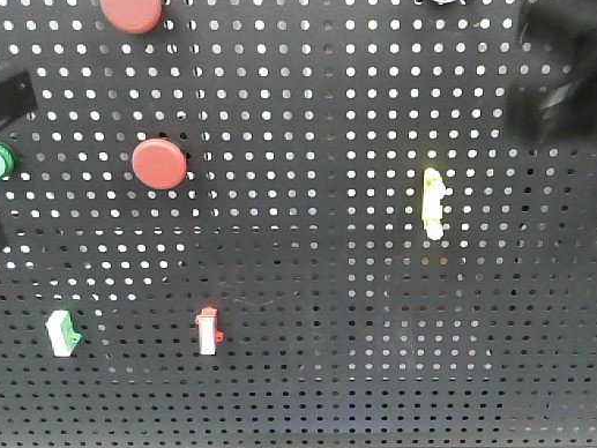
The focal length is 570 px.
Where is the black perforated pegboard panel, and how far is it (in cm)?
(250, 221), 46.4 cm
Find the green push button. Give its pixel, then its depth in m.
(1, 165), 0.427 m
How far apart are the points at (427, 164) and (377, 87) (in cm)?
7.2
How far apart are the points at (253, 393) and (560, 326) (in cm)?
29.3
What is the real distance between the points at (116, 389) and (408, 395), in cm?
28.0
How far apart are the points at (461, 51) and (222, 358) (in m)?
0.336
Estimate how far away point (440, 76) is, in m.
0.416
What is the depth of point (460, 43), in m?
0.407
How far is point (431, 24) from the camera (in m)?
0.401
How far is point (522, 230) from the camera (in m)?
0.473
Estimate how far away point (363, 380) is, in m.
0.536
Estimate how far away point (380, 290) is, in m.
0.497
